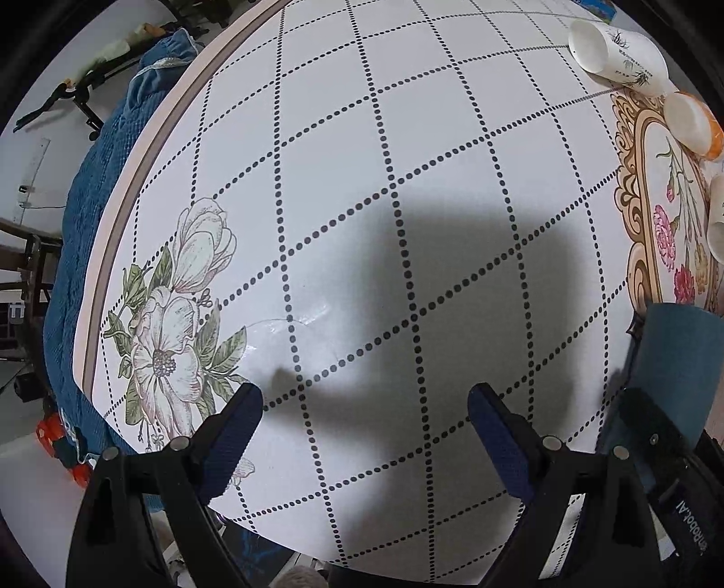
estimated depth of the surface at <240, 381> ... 130 millimeters.
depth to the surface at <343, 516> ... 126 millimeters.
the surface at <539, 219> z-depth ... 117 millimeters.
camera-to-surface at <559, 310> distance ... 117 millimeters.
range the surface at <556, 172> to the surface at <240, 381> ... 208 millimeters.
